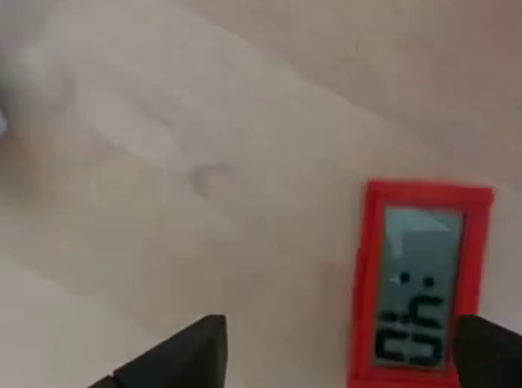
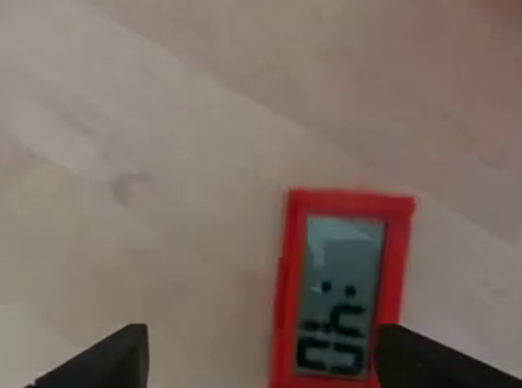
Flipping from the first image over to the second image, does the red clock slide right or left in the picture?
left
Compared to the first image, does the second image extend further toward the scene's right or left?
right
